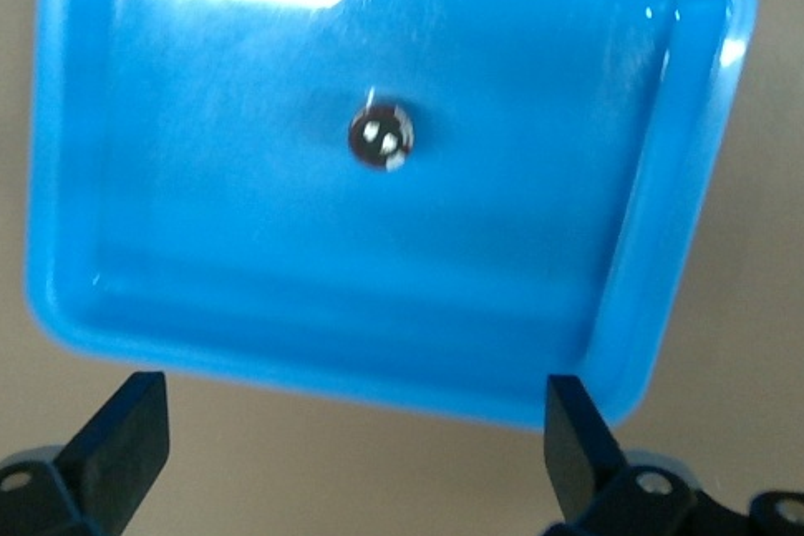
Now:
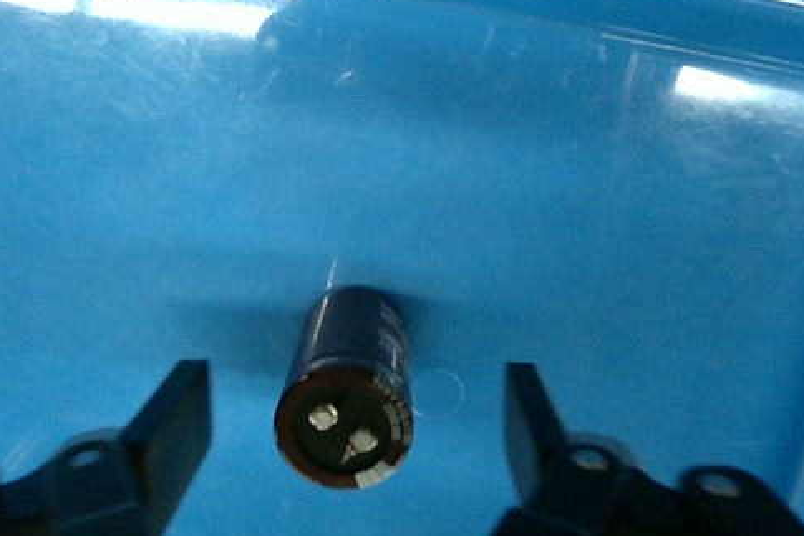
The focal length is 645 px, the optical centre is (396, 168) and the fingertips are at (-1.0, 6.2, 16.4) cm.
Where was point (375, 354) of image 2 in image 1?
[395, 106]
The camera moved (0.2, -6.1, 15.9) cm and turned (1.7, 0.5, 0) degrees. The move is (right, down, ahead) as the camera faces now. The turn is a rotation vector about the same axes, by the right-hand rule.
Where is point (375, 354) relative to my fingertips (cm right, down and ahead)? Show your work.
Match in image 1: (395, 106)
Lens distortion: small
Without the rotation = (395, 106) rotated by (-1.7, -0.5, 0) degrees = (389, 125)
Shift in y = 125 - 354 = -229 px
Pixels from centre = 125 - 168 = -43 px
Depth = (focal length * move down - pixels from centre * move ahead) / shift = (645 * (-6.1) - (-43) * 15.9) / (-229) = (-3934.5 - (-683.7)) / (-229) = -3250.8 / (-229) = 14.2 cm
Right of the camera = (x - centre x) * depth / focal length = (375 - 396) * 14.2 / 645 = -0.5 cm
Down from the camera = (y - centre y) * depth / focal length = (354 - 168) * 14.2 / 645 = 4.1 cm
Offset = (right, down, depth) - fingertips = (-0.5, 4.1, 14.2) - (-1.0, 6.2, 16.4) = (0.5, -2.1, -2.2) cm
Between the fingers? no
